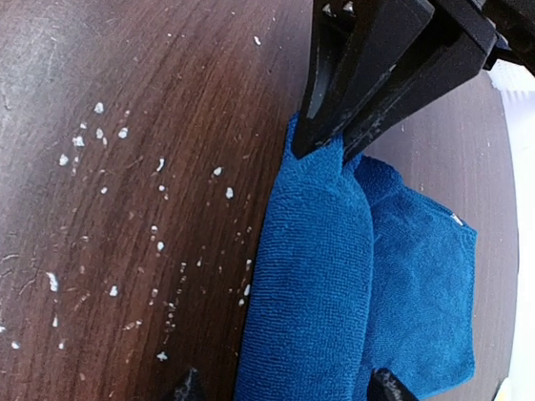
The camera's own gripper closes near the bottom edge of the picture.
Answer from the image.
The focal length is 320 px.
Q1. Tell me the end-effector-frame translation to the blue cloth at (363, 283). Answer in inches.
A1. right by 1.1, up by 0.8, forward by 1.1

